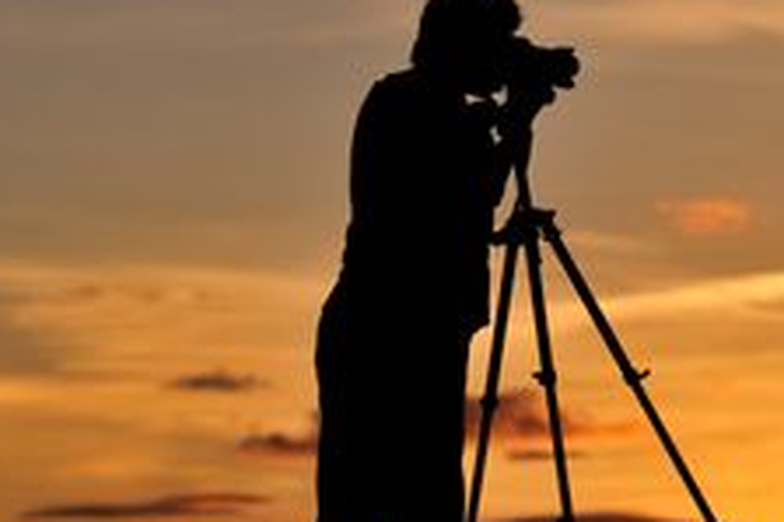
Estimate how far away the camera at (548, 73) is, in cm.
1768.8
